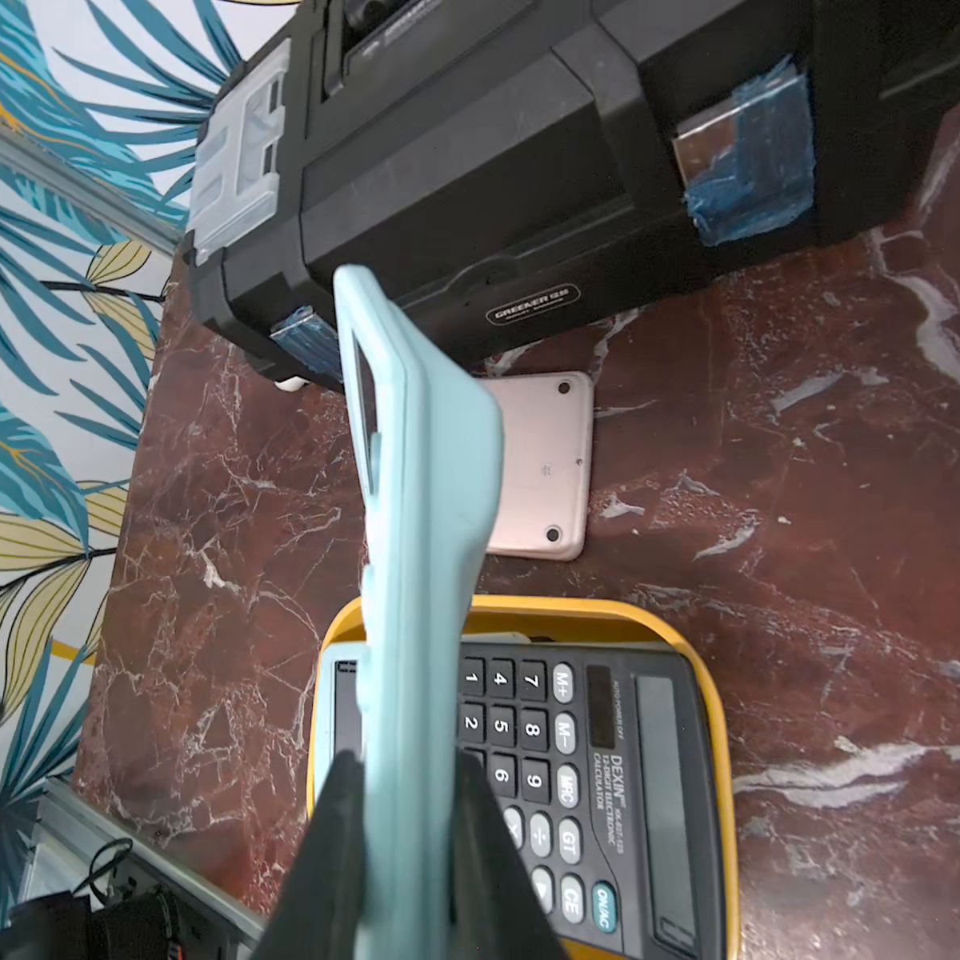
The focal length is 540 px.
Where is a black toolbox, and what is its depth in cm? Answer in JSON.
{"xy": [450, 145], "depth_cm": 25.1}
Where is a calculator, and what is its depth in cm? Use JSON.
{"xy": [582, 722], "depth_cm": 26.2}
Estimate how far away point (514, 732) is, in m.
0.28
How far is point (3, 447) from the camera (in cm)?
67.7
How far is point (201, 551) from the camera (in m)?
0.60
